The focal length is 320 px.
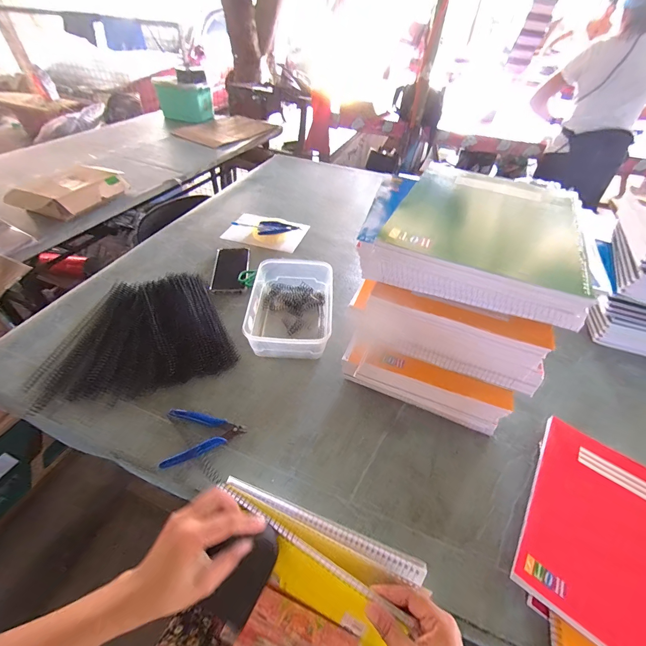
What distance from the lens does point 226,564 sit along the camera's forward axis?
12.39 inches

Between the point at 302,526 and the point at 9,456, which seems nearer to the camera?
the point at 302,526

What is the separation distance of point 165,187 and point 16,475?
1.273 m

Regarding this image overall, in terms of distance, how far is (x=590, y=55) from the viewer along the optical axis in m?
1.557

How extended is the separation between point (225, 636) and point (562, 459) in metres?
0.542

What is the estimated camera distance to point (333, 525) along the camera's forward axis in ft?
1.242

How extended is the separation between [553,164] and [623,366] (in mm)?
1524

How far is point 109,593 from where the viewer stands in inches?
11.71

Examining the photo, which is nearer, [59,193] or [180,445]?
[180,445]

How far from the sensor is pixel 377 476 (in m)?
0.452

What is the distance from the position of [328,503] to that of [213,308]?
431 mm

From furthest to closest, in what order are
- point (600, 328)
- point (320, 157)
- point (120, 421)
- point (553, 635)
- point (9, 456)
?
point (320, 157)
point (9, 456)
point (600, 328)
point (120, 421)
point (553, 635)

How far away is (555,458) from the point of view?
18.10 inches

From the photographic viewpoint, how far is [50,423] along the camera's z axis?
0.519 meters

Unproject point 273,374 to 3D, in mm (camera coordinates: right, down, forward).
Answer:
(-88, 93, 570)

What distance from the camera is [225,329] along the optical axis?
633mm

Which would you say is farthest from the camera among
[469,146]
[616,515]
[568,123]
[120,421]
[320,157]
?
[320,157]

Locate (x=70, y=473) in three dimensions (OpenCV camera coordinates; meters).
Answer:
(-0.996, 0.593, 1.249)

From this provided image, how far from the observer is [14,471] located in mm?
1069

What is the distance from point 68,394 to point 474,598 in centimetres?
66.8

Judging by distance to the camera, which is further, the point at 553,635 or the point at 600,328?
the point at 600,328

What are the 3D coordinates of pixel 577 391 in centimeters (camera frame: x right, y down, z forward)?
(47.6, 12.8, 59.3)

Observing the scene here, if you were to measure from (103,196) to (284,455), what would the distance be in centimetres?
139.7
